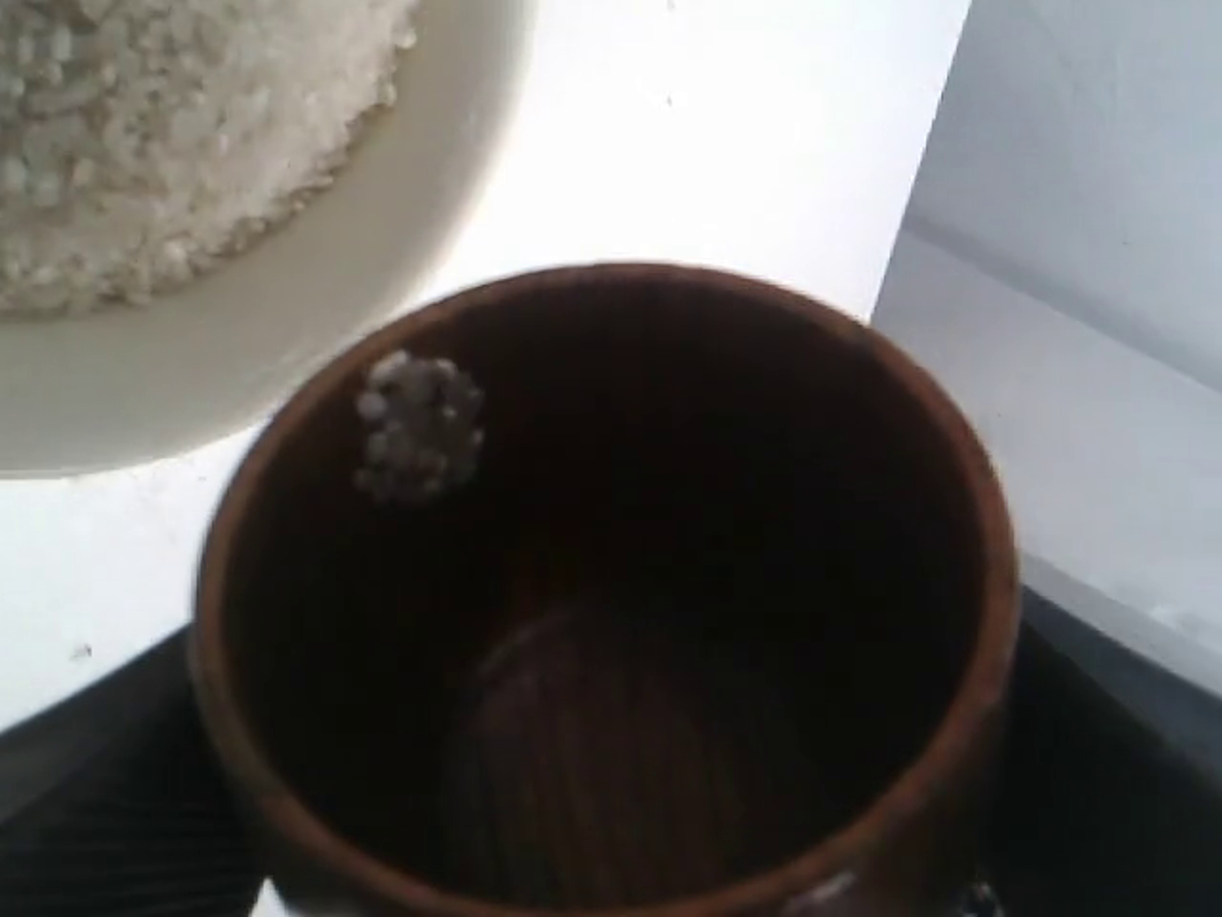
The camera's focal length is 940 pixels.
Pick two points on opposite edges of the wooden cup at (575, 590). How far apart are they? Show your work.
True size ≈ 7.3 cm
Endpoints: (197, 590), (1018, 590)
Size in the image = 1018 - 197 = 821 px
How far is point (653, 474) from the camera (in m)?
0.12
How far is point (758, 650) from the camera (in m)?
0.13
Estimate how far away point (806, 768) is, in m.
0.12
